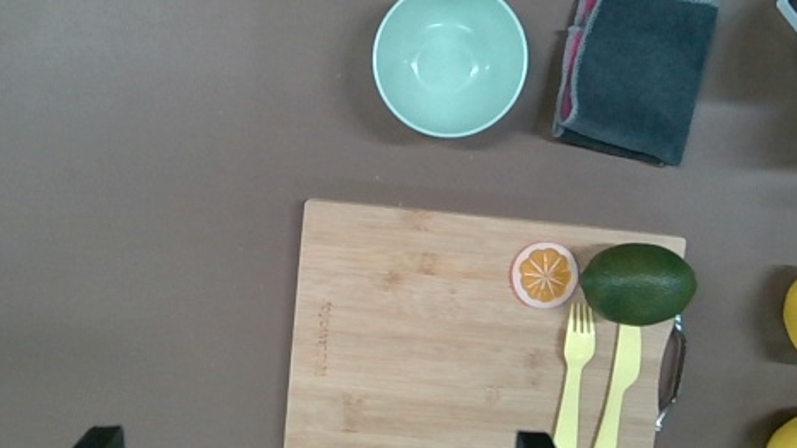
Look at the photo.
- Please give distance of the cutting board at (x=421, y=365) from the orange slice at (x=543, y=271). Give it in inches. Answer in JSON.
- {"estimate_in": 5.3}
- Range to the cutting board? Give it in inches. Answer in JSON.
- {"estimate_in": 23.0}
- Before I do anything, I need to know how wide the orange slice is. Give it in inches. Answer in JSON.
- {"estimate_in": 2.2}
